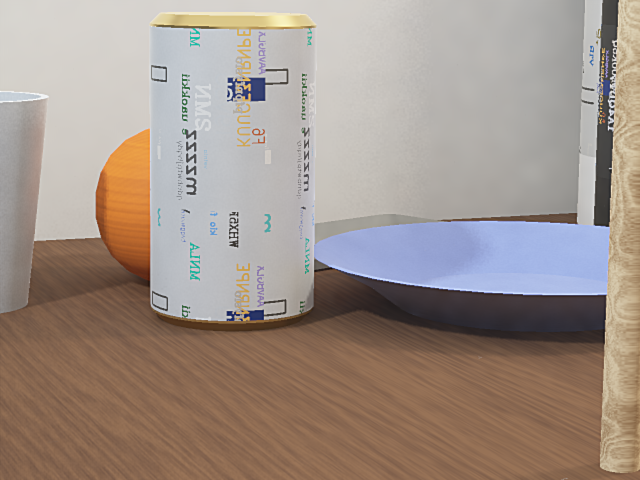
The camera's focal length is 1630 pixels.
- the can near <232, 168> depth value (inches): 25
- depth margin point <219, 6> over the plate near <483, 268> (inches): 5
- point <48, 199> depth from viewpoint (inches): 33
